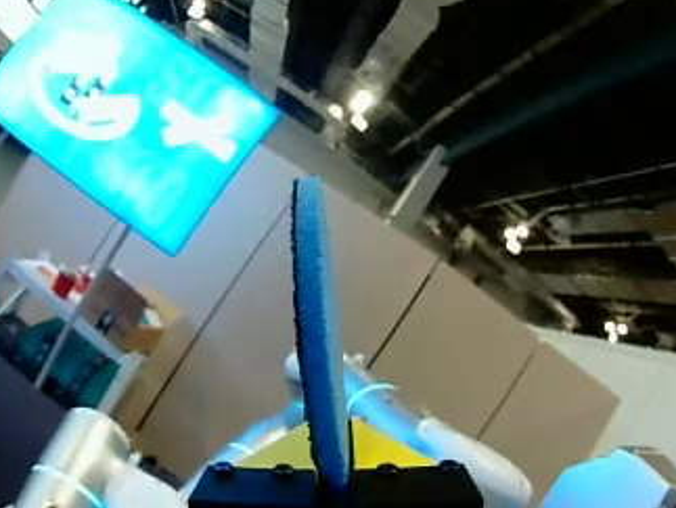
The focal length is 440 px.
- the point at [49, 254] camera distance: 215 centimeters
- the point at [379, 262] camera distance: 221 centimeters
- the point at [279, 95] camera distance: 800 centimeters
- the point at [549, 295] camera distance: 782 centimeters
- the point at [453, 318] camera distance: 221 centimeters
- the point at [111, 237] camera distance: 219 centimeters
